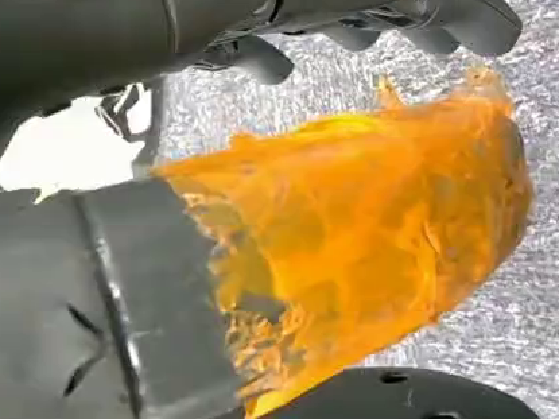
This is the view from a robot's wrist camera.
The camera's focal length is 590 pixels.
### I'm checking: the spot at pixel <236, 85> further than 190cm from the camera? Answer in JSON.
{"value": false}

